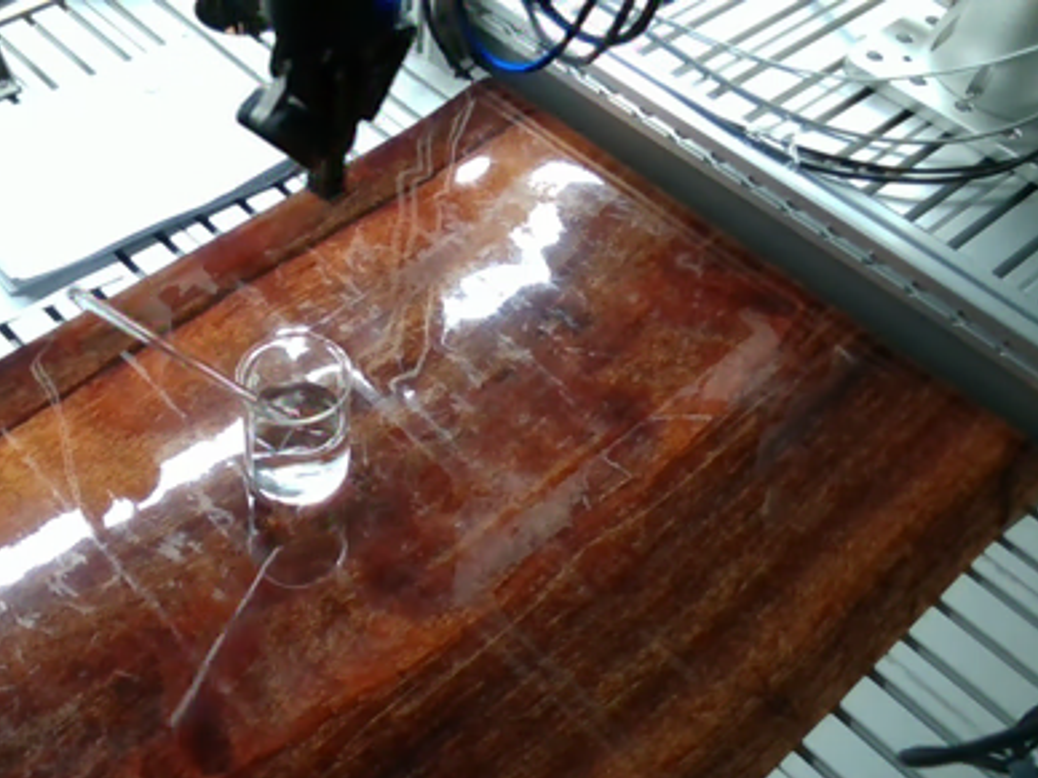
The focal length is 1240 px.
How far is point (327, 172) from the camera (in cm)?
73.2
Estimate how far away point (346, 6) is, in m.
0.613
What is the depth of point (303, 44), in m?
0.633
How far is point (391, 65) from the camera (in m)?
0.711
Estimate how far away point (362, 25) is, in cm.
62.4
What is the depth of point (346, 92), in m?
0.694
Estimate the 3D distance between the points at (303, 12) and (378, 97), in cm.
11.1
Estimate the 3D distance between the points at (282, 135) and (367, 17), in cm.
7.9
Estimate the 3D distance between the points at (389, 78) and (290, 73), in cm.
9.0
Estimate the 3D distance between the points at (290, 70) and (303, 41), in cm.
1.9
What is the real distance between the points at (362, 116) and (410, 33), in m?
0.053
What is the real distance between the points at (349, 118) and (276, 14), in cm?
9.3
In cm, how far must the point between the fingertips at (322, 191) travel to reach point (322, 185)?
1.6
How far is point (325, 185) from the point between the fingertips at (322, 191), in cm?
1.7
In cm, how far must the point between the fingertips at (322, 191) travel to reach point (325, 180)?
2.0
